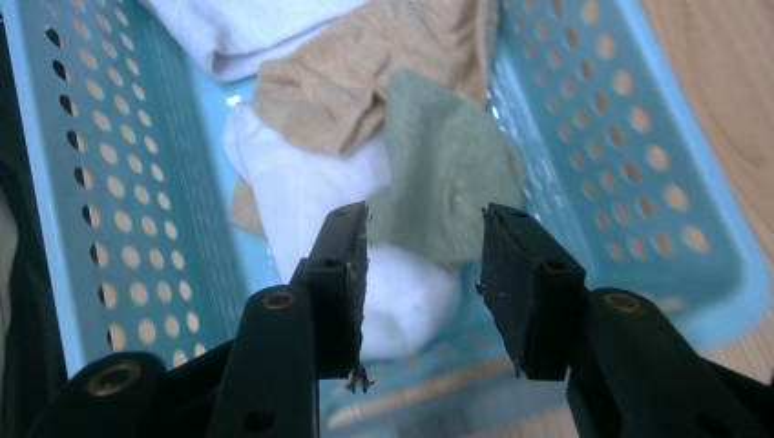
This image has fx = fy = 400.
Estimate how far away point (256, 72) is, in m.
0.22
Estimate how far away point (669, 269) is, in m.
0.15
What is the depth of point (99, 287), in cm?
13.6
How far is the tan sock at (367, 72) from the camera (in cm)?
20.2
